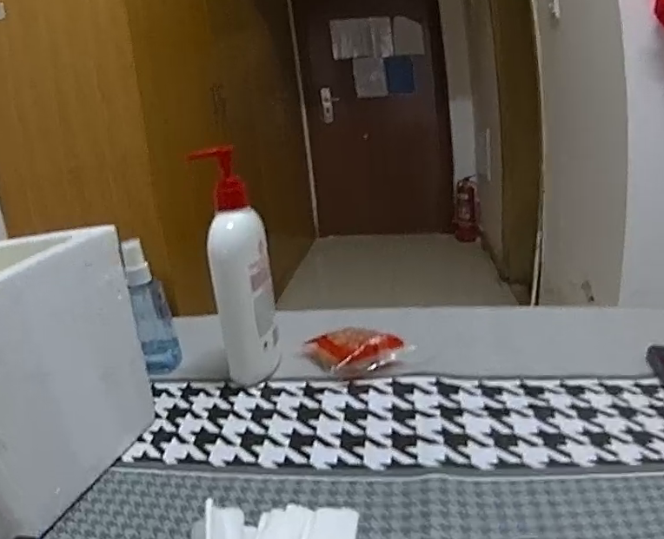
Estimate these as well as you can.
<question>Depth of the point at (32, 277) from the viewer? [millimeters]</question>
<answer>It's about 280mm away.</answer>
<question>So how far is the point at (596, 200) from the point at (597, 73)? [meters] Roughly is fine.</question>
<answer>I'd say 0.37m.</answer>
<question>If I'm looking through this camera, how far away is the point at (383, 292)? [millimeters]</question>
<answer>The point at (383, 292) sits about 2833mm away.</answer>
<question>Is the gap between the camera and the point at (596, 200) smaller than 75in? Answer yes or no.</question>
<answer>yes</answer>
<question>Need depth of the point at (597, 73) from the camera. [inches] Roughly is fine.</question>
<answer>51in, roughly.</answer>
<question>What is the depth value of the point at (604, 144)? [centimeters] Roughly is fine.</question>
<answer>Somewhere near 133cm.</answer>
